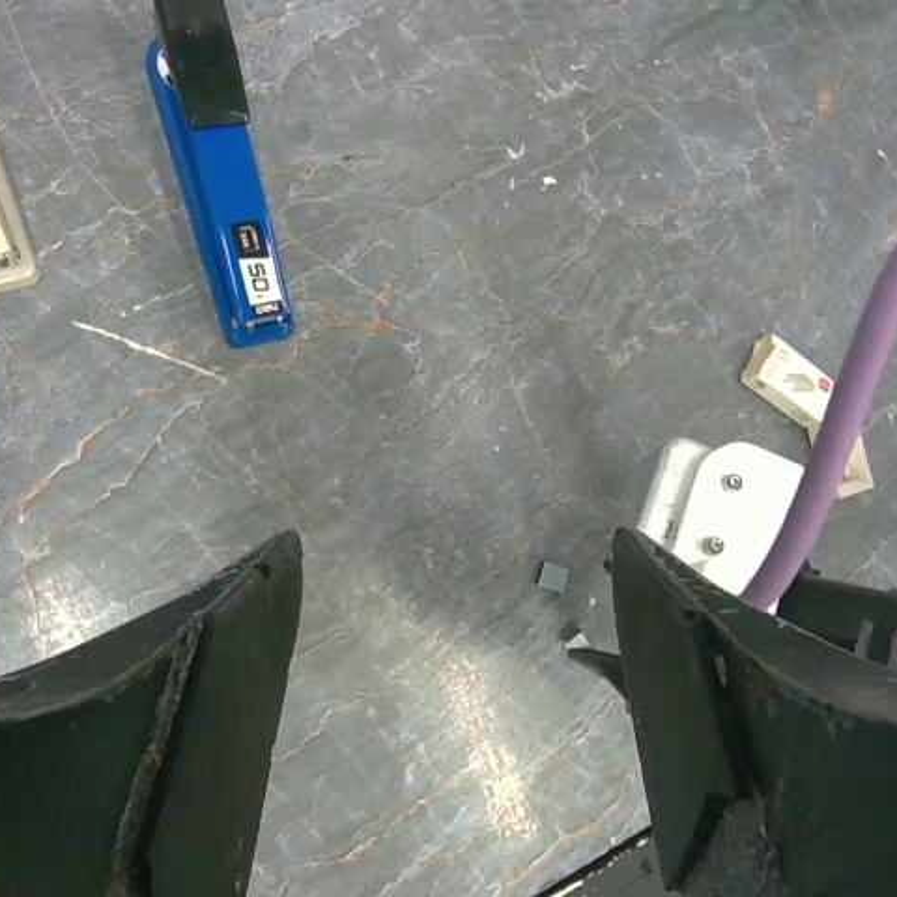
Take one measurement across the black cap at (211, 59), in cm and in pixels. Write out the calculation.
Actual size ≈ 2.7 cm
Endpoints: (170, 69), (236, 53)
Size in pixels = √((236 − 170)² + (69 − 53)²) = 68 px
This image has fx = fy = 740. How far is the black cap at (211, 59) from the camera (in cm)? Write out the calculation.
Distance from the camera = focal length × actual size / size in pixels = 740 × 2.7 / 68 = 29.4 cm
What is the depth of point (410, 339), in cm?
37.3
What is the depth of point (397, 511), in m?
0.361
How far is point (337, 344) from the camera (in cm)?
36.0
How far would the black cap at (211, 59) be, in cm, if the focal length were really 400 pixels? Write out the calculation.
Distance from the camera = focal length × actual size / size in pixels = 400 × 2.7 / 68 = 15.9 cm
